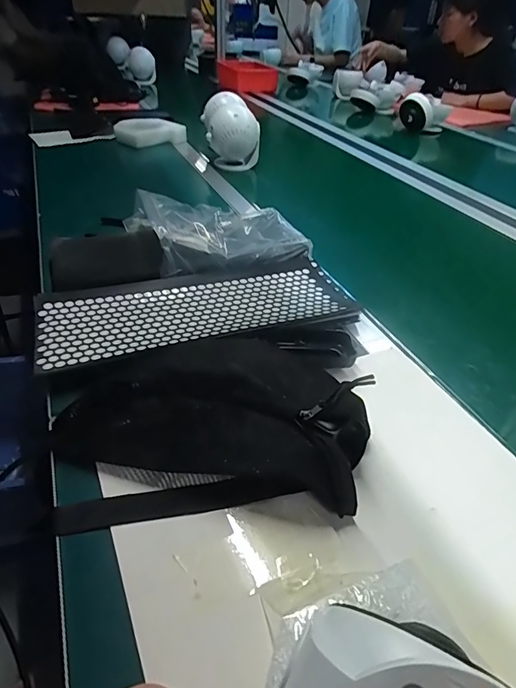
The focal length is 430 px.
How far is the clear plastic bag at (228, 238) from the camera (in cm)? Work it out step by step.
Edges: (123, 226), (311, 253)
Real size ≈ 28.8 cm
Apparent size = √((311 − 123)² + (253 − 226)²) = 190 px
Distance from the camera = focal length × real size ÷ apparent size = 430 × 28.8 ÷ 190 = 65.2 cm
